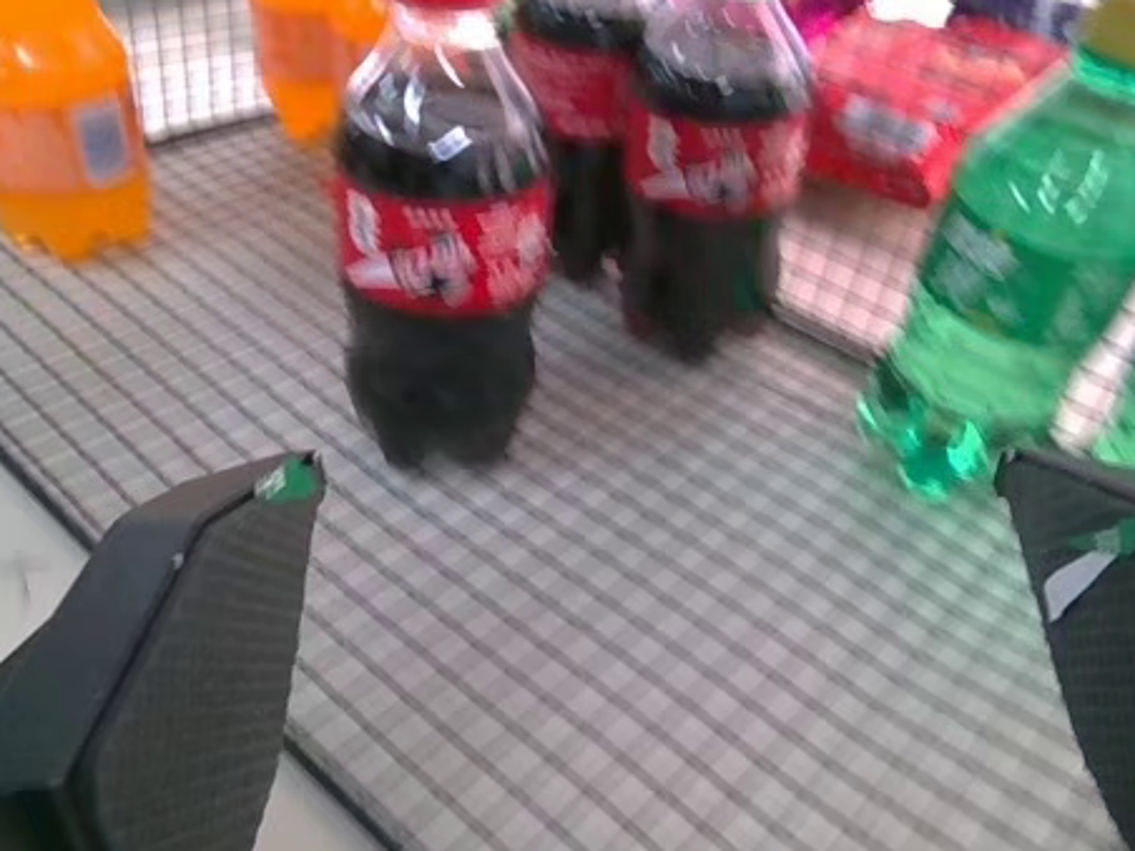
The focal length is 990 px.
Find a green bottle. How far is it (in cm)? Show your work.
Location: (1055, 214)
Edge pixels: (954, 182), (1128, 288)
Apparent size = √((1128 − 954)² + (288 − 182)²) = 204 px
Physical size ≈ 5.6 cm
Depth = focal length × physical size / apparent size = 990 × 5.6 / 204 = 27.2 cm
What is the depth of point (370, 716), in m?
0.256
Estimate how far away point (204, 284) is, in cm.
40.5
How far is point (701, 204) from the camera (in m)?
0.339
